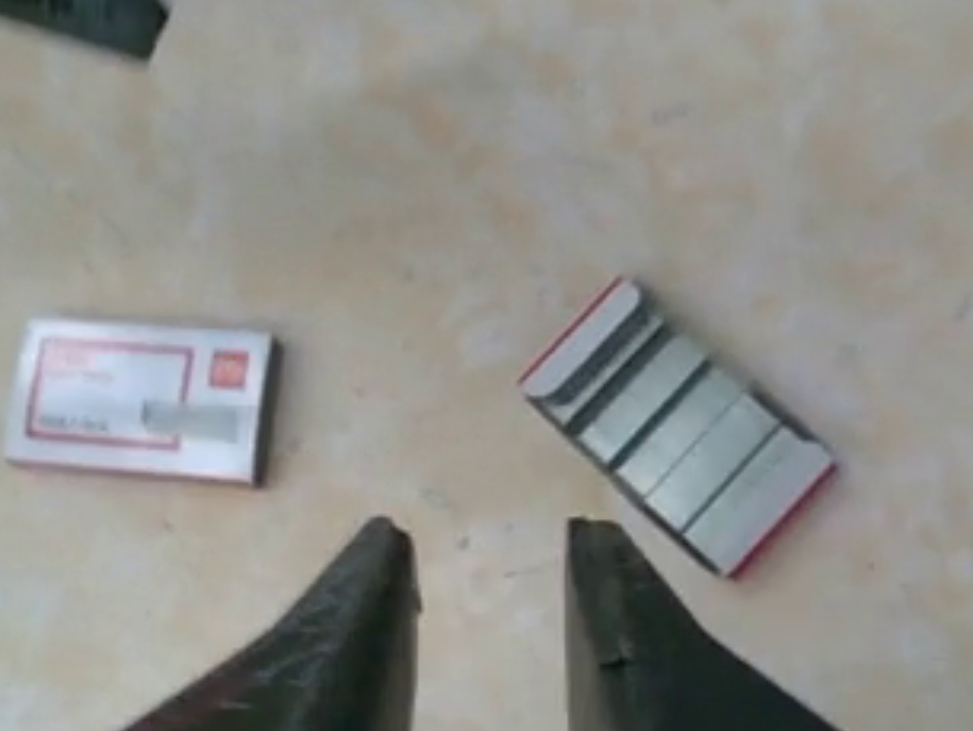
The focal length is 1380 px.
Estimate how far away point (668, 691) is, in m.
0.10
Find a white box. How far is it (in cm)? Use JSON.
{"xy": [138, 394], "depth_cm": 35.5}
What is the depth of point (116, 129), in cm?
38.7
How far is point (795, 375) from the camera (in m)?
0.34
